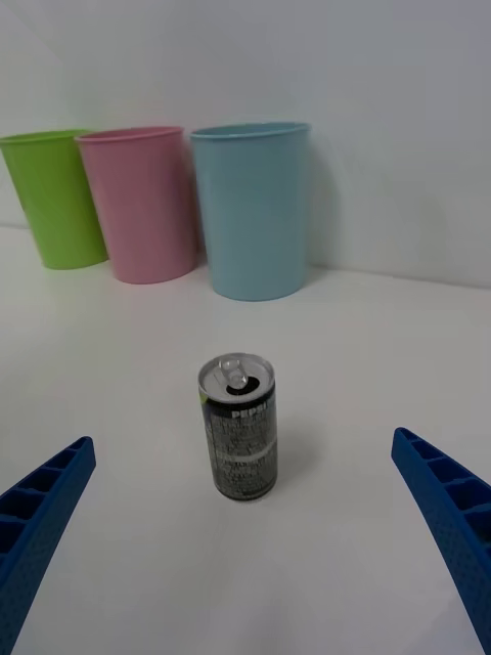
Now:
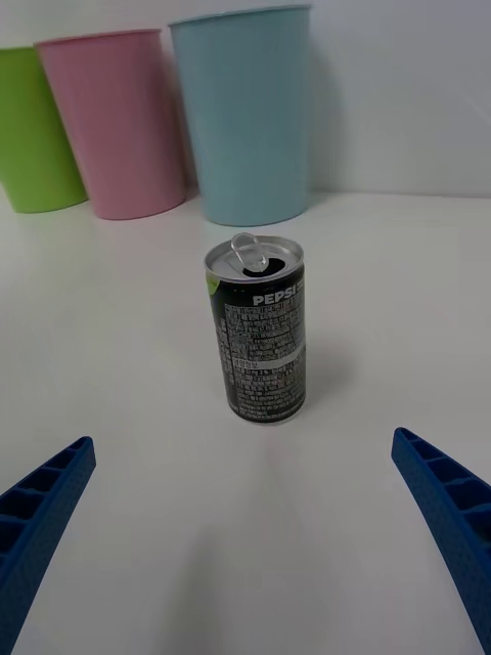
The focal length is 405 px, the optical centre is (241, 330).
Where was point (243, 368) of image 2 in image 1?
[224, 460]
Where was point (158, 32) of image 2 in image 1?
[180, 131]
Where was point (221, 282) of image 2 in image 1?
[208, 399]
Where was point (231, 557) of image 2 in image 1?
[202, 617]
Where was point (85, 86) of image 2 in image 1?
[115, 175]
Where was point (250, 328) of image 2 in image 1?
[229, 432]
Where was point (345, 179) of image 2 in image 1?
[339, 259]
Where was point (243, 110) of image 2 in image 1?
[248, 207]
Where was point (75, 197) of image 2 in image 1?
[98, 257]
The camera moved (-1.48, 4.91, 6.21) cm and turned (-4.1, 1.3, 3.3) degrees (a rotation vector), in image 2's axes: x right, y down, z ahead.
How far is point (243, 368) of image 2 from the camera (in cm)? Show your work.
Same point in image 1: (224, 460)
Lens distortion: small
Corrected for the turn = (224, 460) rotated by (4.1, -1.3, -3.3) degrees = (222, 430)
Disparity in y = 430 - 368 = 62 px
Pixels from centre = 430 - 330 = 100 px
Depth = (focal length * move down - pixels from centre * move ahead) / disparity = (405 * 4.91 - 100 * 6.21) / 62 = (1988.55 - 621) / 62 = 1367.55 / 62 = 22.1 cm
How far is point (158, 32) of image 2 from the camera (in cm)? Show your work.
Same point in image 1: (180, 131)
Lens distortion: too large to triangulate
Estimated depth: about 51.4 cm
